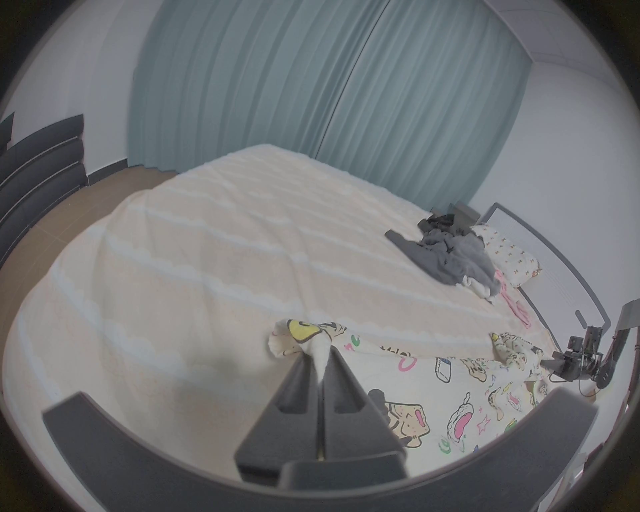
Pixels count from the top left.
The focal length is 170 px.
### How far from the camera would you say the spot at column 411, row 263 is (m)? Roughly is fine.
Roughly 0.34 m

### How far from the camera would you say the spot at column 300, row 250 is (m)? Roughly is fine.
Roughly 0.23 m

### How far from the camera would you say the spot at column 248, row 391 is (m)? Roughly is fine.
Roughly 0.09 m

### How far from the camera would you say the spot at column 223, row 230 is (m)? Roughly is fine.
Roughly 0.20 m

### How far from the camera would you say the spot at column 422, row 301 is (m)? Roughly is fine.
Roughly 0.24 m

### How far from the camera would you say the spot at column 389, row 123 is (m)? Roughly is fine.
Roughly 1.02 m

